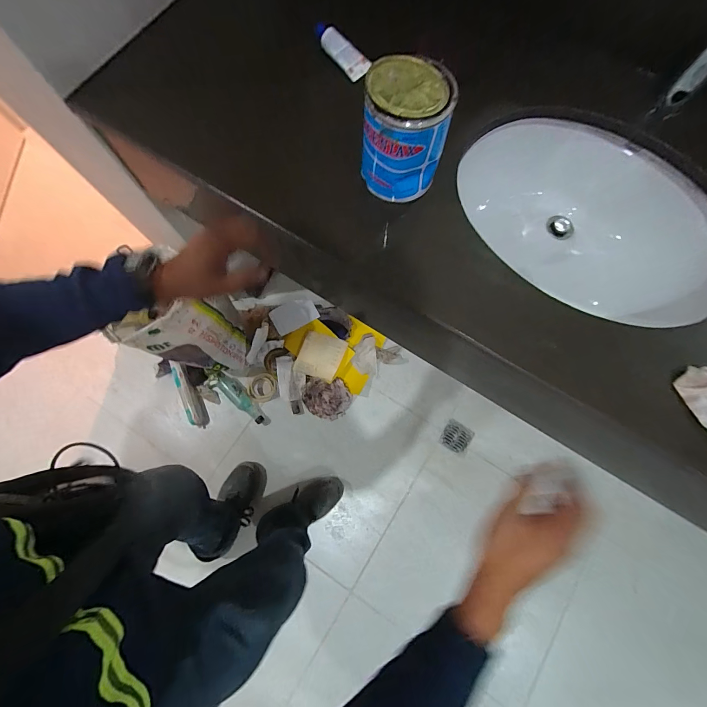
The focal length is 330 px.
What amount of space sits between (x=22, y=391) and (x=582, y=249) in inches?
69.01

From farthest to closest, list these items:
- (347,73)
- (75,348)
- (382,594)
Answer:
(75,348)
(382,594)
(347,73)

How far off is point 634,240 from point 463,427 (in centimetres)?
77.5

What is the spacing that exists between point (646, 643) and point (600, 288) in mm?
1665

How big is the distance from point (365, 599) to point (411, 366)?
2.594 ft

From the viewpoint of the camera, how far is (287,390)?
3.986ft

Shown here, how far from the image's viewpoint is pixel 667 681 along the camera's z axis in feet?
4.267

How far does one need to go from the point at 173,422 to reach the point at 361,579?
85.3cm

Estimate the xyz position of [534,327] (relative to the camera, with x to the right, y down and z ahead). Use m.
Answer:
(0.263, -0.037, 0.479)

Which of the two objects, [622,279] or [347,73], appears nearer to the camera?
[347,73]

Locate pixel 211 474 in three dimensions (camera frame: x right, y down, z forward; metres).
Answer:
(-0.496, 0.423, 1.151)

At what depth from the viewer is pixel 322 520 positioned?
1142 mm

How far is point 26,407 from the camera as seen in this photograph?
46.10 inches

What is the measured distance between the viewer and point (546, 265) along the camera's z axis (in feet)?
2.214

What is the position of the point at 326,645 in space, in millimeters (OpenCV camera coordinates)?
(-82, 896, 1014)

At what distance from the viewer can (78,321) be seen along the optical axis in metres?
0.387

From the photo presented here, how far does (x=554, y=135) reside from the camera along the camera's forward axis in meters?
0.598

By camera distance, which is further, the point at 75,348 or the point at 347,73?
the point at 75,348

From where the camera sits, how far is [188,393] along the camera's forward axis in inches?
48.50

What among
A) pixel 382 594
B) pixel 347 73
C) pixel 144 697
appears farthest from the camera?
pixel 382 594

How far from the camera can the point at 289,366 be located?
1.230 m

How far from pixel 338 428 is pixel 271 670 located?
74.5cm

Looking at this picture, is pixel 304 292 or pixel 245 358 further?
pixel 304 292
